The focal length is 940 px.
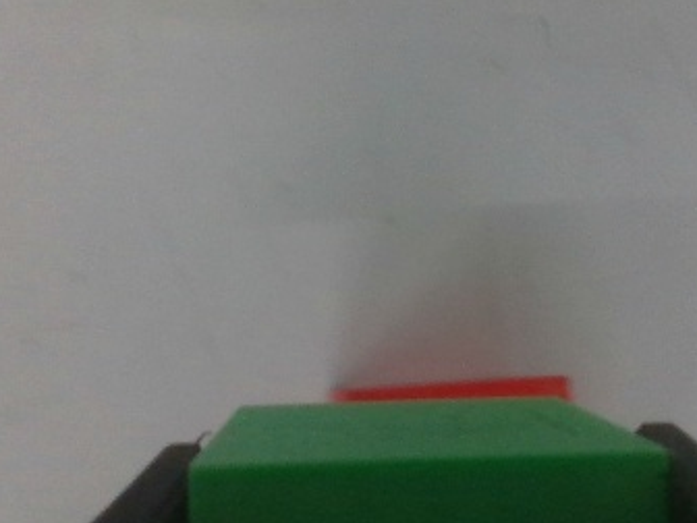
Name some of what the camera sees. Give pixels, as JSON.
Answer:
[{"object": "red cube", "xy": [453, 391]}]

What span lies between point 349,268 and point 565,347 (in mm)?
63

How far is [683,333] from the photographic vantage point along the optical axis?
0.834 ft

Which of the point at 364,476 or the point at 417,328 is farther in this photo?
the point at 417,328

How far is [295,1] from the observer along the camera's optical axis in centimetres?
25.8

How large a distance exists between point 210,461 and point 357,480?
0.054ft

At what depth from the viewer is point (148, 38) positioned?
0.827 feet

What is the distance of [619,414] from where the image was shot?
0.824 feet

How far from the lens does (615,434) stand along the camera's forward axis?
0.173m

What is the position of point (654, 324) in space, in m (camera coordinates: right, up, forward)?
(0.084, -0.017, 0.255)

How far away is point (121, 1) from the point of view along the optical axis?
0.253 meters

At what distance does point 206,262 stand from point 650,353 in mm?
122

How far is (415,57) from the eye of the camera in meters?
0.260

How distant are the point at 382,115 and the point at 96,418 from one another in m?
0.109

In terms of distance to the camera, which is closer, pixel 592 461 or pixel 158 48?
pixel 592 461

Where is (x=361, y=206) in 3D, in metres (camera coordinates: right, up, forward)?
(0.004, 0.015, 0.251)

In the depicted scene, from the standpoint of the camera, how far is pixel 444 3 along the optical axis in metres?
0.264

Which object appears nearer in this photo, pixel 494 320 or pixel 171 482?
pixel 171 482
